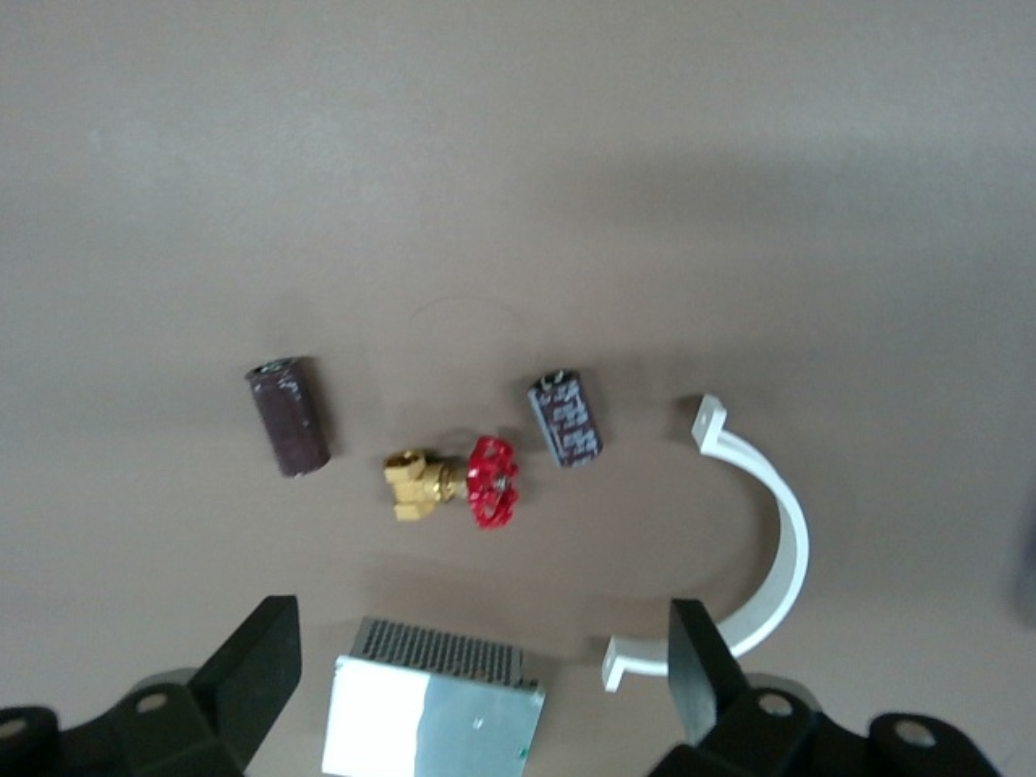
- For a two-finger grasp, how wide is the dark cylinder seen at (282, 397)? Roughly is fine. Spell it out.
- three centimetres
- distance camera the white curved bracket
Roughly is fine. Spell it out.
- forty centimetres
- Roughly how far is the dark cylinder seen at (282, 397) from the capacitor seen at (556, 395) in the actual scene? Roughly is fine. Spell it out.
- fifteen centimetres
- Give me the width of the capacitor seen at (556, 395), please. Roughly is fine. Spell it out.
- three centimetres
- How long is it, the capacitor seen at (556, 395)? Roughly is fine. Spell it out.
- five centimetres
